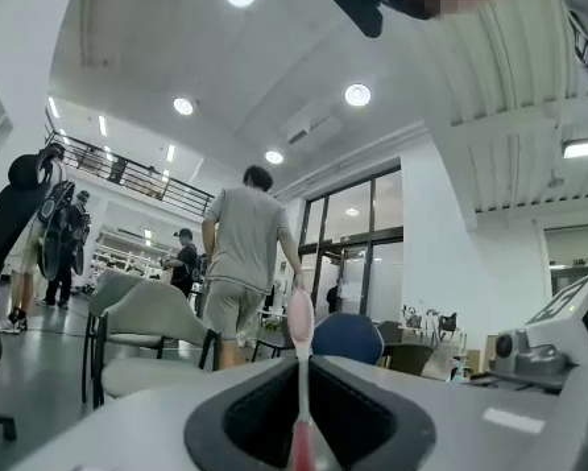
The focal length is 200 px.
Q: whether point x=413, y=198 is farther from the viewer than point x=392, y=137
Return a boolean.
A: False
Q: whether point x=394, y=176 is farther from the viewer than point x=324, y=181
Return a boolean.
A: False
Q: whether point x=235, y=407 is farther from the viewer than point x=141, y=248
Return a boolean.
A: False
Q: How far into the scene is point x=183, y=189, counting from the camera? Give it in feet. Reply in plain English.
A: It's about 18.8 ft away.
Q: If I drew a straight line from point x=183, y=189 to point x=394, y=176, how long would it be? Give it in feet. Reply in plain English.
A: Around 19.5 ft.
